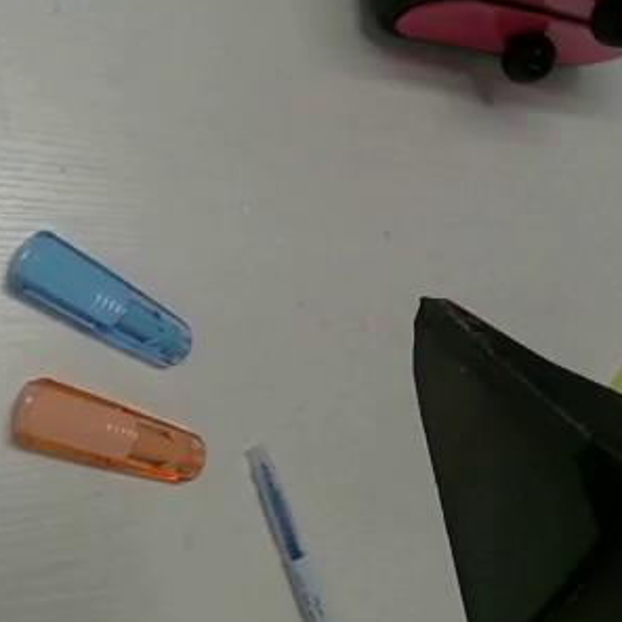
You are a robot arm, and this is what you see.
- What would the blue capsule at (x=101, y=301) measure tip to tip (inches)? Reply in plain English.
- A ruler laid along the blue capsule at (x=101, y=301) would read about 3.4 inches.
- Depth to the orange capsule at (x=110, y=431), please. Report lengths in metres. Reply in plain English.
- The camera is separated from the orange capsule at (x=110, y=431) by 0.336 metres.
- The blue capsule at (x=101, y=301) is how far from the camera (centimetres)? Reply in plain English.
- Relative to the camera, the blue capsule at (x=101, y=301) sits at a depth of 34.3 centimetres.
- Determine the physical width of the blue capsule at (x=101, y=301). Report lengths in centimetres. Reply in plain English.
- To fit around the blue capsule at (x=101, y=301), the fingers should spread 2.8 centimetres.
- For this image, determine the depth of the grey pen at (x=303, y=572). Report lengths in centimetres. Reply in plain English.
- The camera sees the grey pen at (x=303, y=572) at a depth of 37.5 centimetres.
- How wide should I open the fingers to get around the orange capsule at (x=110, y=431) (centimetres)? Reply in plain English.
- The breadth of the orange capsule at (x=110, y=431) is about 2.7 centimetres.
